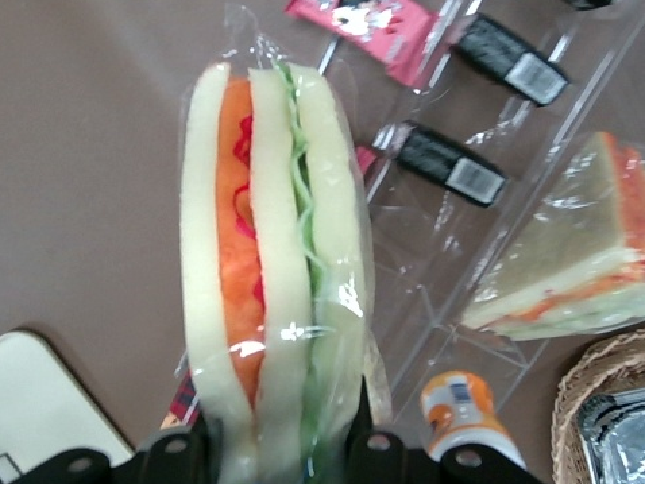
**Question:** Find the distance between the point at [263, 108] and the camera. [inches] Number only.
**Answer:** 5.7

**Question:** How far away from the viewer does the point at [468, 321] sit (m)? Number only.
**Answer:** 0.358

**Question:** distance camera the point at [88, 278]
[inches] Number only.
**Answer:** 21.8

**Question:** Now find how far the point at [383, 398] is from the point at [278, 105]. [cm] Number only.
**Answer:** 8.5

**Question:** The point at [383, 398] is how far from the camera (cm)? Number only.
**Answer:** 13.8

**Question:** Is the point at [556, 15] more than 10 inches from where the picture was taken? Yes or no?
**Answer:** Yes

